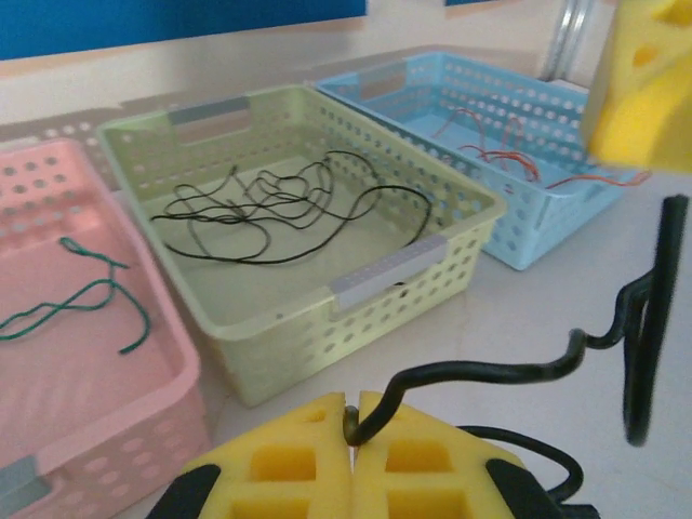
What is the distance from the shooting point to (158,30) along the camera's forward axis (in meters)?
0.415

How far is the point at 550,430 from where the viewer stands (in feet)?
0.813

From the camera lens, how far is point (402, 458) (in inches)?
2.82

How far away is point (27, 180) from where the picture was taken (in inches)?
13.48

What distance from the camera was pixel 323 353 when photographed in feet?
0.858

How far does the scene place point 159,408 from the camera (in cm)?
16.8

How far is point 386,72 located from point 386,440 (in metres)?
0.506

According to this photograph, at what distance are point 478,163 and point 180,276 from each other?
0.748 ft

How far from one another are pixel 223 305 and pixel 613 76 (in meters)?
0.283

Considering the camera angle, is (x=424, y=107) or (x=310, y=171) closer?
(x=310, y=171)

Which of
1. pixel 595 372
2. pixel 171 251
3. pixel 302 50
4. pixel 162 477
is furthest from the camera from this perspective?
pixel 302 50

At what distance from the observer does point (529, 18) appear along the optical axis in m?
0.661

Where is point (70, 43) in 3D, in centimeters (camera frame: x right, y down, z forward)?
(-25.3, -19.7, 38.5)

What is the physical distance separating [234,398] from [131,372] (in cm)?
7.1

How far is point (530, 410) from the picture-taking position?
0.844 feet

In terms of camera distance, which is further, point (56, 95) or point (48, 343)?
point (56, 95)

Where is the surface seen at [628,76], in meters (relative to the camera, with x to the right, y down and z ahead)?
(0.056, -0.036, 0.083)

